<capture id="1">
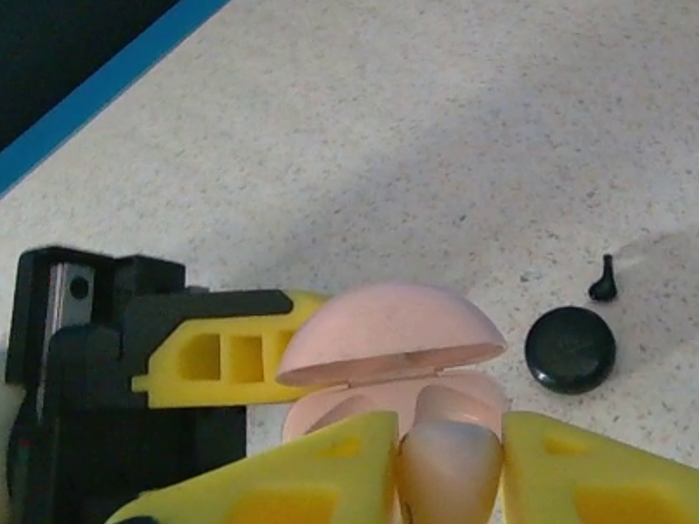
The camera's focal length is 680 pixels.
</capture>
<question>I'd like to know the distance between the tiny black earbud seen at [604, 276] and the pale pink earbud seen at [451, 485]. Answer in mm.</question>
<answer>My estimate is 324 millimetres.</answer>
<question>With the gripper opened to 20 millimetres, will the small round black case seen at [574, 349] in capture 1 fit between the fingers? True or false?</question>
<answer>False</answer>
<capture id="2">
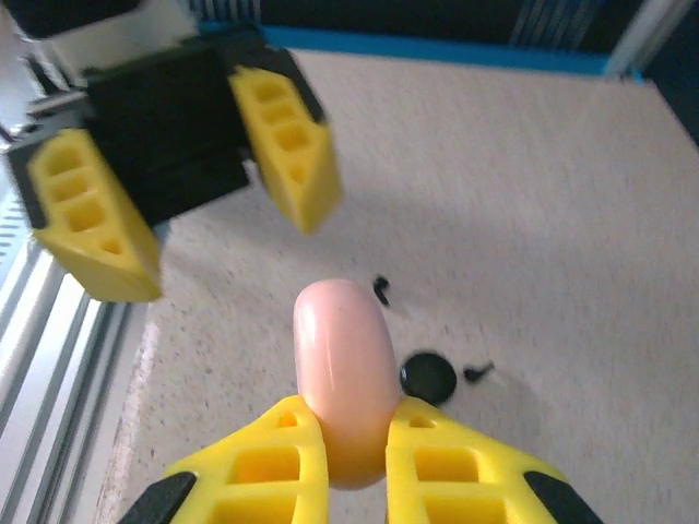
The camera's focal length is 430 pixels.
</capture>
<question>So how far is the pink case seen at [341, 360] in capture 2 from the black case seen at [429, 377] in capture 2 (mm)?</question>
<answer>Just about 298 millimetres.</answer>
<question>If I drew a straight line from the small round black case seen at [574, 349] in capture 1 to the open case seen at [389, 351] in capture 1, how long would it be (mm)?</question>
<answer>Roughly 252 millimetres.</answer>
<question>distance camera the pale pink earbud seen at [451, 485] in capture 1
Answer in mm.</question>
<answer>Around 83 millimetres.</answer>
